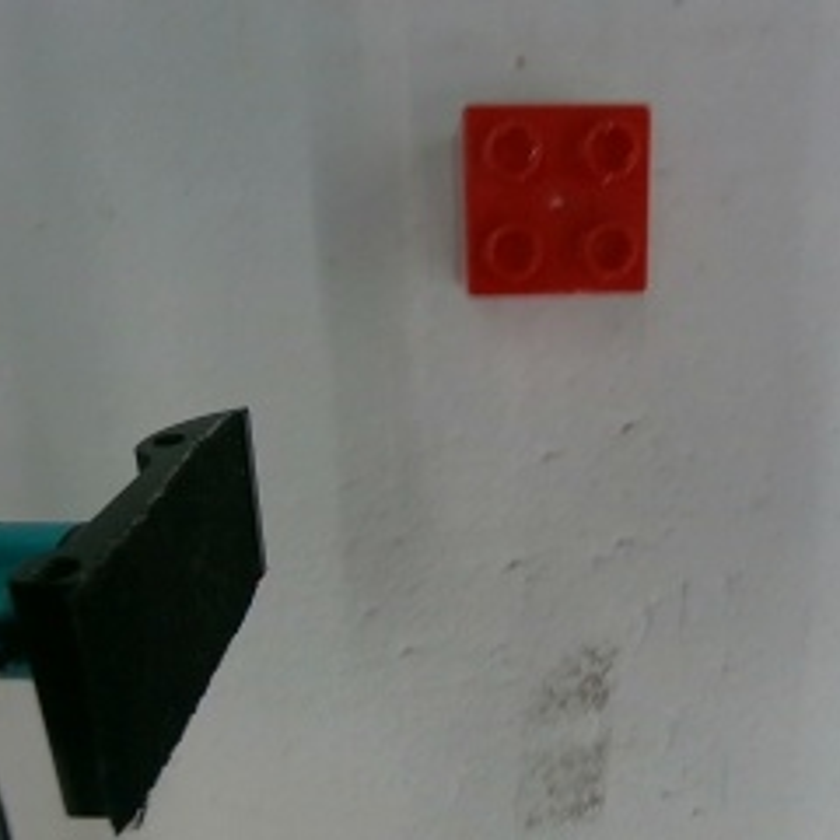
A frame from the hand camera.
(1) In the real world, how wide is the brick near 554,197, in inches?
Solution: 1.3 in.
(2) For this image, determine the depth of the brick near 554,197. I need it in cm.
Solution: 13.1 cm.
